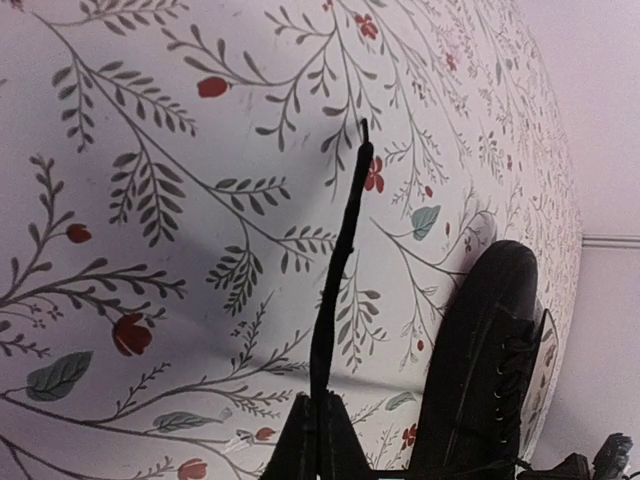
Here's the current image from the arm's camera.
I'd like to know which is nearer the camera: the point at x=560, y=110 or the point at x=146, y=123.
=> The point at x=146, y=123.
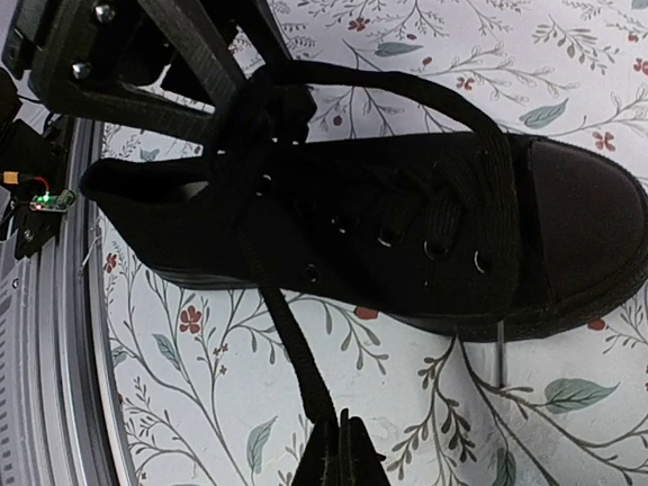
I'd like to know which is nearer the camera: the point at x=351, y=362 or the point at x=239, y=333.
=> The point at x=351, y=362.
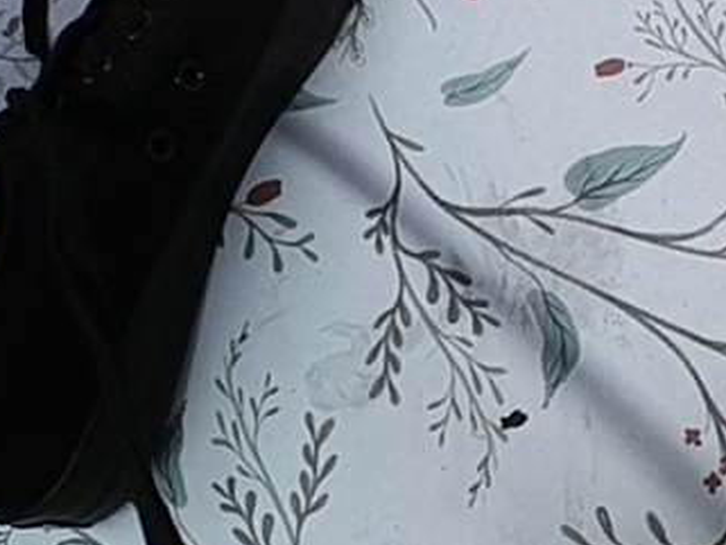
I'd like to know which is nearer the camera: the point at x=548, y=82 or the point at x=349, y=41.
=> The point at x=548, y=82.
